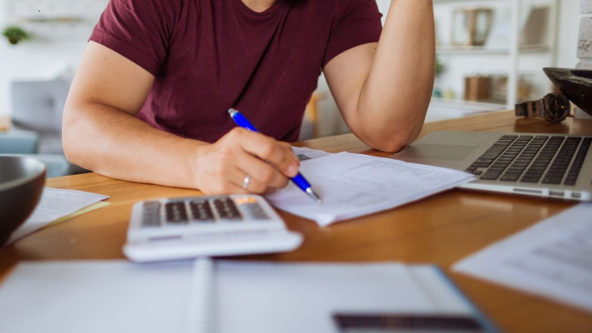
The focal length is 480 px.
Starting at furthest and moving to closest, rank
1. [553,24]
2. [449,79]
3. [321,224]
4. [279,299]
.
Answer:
[449,79] > [553,24] > [321,224] > [279,299]

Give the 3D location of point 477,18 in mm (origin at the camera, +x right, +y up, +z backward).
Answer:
(1156, 943, -3033)

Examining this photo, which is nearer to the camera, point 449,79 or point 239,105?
point 239,105

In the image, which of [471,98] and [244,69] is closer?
[244,69]

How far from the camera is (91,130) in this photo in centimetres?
73

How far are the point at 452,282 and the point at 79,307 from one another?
0.27m

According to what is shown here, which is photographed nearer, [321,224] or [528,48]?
[321,224]

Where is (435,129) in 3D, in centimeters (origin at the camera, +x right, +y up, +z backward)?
(33, 9, -111)

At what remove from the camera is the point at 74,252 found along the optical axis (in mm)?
449

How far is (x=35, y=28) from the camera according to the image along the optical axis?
13.2 feet

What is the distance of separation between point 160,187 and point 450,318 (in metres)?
0.48

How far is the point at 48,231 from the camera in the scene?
507 millimetres

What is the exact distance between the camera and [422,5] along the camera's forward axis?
0.85 m

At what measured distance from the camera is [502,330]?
299mm

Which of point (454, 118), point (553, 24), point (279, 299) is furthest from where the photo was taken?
point (553, 24)

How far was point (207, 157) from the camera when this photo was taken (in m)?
0.59

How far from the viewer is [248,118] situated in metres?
1.12

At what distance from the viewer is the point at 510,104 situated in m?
2.78

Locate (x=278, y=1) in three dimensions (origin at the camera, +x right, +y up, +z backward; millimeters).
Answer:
(-39, 380, -1094)

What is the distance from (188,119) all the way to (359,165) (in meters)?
0.50

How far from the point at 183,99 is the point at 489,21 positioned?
2.53 m

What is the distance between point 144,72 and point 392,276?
0.67 m

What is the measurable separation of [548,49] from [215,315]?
300cm
